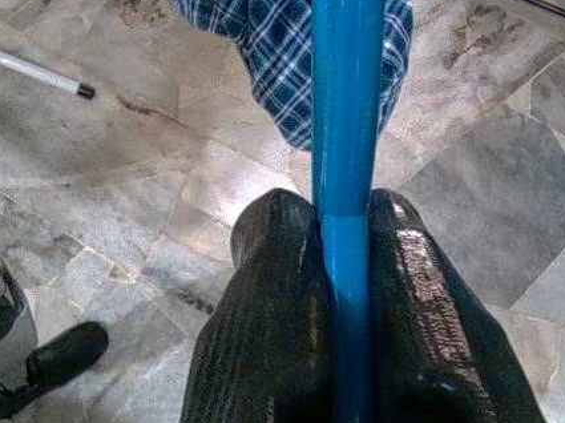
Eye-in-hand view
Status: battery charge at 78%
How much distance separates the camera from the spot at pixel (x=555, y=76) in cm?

approx. 114.4 cm

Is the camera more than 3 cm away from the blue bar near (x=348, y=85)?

yes

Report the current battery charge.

The battery charge is at 78%.

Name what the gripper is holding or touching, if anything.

a blue bar

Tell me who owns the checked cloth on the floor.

I can't tell who owns the cloth from a photo.

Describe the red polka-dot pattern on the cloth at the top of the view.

The cloth isn't red with polka dots; it has a blue and white plaid pattern.

